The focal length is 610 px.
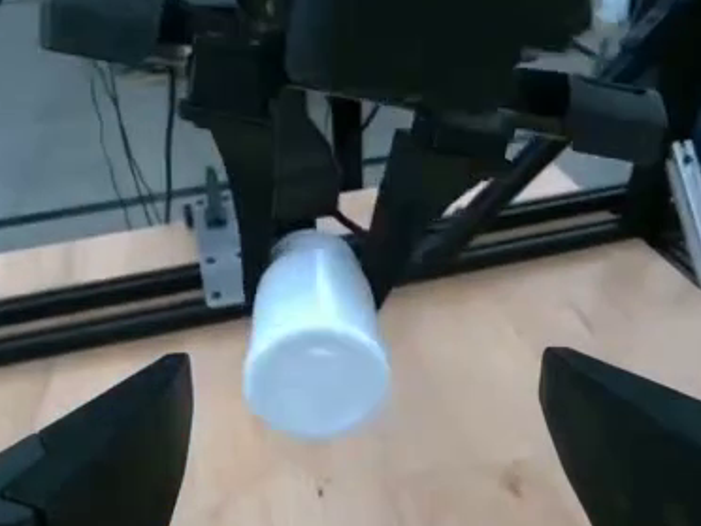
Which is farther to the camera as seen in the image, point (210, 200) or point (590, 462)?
point (210, 200)

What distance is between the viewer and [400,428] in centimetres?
45.9

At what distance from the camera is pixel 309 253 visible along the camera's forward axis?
7.88 inches

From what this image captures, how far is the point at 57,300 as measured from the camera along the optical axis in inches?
21.74

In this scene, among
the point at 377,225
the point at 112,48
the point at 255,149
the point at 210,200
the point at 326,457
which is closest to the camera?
the point at 112,48

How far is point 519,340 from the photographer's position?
1.748 ft

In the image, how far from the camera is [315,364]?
6.37 inches

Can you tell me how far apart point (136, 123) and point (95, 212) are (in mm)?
789

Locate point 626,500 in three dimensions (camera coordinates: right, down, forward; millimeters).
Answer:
(37, 32, 85)

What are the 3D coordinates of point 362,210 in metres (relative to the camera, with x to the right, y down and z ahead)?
(0.012, -0.059, 0.685)

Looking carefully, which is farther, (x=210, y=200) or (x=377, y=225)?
(x=210, y=200)

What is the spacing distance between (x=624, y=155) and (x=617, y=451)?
124 mm

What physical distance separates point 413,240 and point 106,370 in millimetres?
393

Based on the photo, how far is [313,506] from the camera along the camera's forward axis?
409mm

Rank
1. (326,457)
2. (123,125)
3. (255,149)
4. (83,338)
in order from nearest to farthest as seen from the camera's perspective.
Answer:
(255,149) < (326,457) < (83,338) < (123,125)

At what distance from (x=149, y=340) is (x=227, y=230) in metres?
0.150

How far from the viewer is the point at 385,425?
462 mm

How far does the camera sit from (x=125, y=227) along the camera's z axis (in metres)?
2.210

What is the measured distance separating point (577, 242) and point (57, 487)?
0.627m

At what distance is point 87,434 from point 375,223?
0.500ft

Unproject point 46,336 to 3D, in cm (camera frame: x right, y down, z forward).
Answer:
(-27.1, 6.5, 52.1)

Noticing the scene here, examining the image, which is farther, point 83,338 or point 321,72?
point 83,338

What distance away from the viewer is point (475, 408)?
47.5 cm
